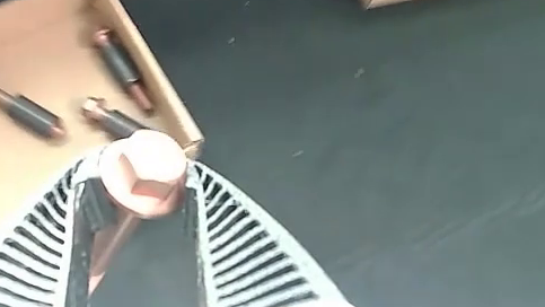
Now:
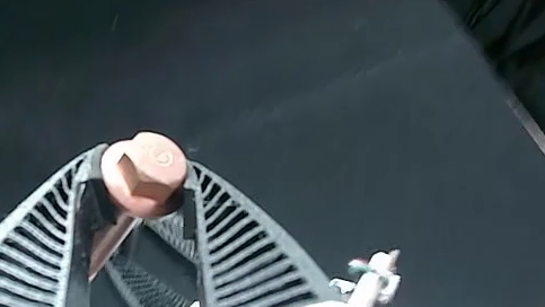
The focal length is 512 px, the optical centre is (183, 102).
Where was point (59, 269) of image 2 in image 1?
on the gripper
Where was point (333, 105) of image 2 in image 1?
out of view
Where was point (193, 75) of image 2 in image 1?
[461, 147]
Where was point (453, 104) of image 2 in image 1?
out of view
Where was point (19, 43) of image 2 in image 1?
[250, 103]
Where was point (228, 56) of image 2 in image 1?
[507, 122]
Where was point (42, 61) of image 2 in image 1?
[275, 126]
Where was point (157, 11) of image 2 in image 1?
[411, 60]
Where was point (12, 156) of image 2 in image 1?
hidden
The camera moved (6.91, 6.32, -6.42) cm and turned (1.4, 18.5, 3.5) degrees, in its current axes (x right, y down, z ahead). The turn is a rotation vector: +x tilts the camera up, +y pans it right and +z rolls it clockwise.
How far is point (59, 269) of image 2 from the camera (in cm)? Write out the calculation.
Match in image 1: it moves with the camera, so can't triangulate
Estimated depth ≈ 9.4 cm
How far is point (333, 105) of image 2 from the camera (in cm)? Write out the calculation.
Match in image 1: out of view, so can't triangulate
Estimated depth ≈ 55.9 cm
